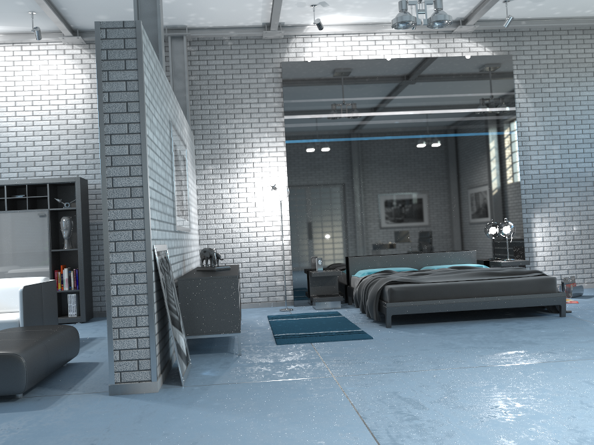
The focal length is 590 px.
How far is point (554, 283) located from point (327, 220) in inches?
126

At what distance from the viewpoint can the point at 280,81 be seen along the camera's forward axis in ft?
28.2

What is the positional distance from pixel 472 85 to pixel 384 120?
1418 millimetres

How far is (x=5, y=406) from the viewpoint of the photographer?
3.72 metres

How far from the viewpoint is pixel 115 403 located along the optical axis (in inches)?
144

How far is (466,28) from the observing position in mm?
8610

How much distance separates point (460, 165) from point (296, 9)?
321 centimetres

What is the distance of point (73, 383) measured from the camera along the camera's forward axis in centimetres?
428

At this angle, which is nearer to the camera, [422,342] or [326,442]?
[326,442]

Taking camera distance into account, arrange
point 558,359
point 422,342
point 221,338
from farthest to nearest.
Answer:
point 221,338 → point 422,342 → point 558,359

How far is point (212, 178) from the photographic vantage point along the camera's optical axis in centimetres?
846

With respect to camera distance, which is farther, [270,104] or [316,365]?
[270,104]

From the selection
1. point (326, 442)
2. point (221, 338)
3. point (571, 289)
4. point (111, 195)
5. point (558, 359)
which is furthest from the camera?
point (571, 289)

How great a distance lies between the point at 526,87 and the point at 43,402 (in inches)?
311

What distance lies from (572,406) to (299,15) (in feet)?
20.8

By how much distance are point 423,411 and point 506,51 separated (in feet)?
23.5

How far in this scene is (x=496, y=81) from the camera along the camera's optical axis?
344 inches

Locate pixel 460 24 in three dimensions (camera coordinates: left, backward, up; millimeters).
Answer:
(-2350, -8549, 2846)

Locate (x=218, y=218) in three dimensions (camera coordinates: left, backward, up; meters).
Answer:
(1.12, -8.45, 0.06)

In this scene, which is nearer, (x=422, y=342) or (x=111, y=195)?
(x=111, y=195)

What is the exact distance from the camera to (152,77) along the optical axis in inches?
175

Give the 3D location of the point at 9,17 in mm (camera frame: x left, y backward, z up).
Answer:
(3704, -7501, 2644)

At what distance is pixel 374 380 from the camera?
396 centimetres
